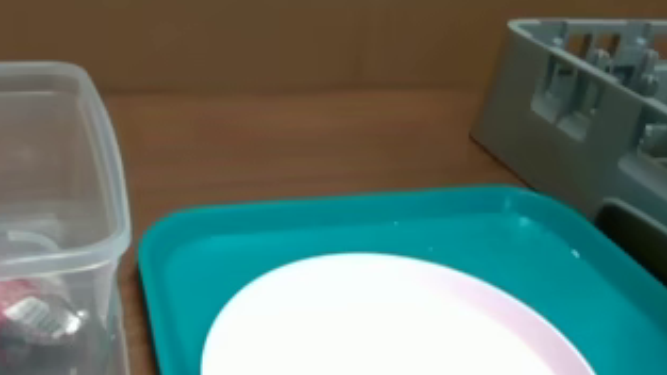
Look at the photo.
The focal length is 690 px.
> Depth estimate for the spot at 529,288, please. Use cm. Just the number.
43.1
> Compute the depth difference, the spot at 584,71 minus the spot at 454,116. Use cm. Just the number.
-15.9
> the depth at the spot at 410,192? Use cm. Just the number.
48.1
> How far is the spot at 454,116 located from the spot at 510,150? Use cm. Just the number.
9.7
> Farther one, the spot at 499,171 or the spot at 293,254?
spot at 499,171
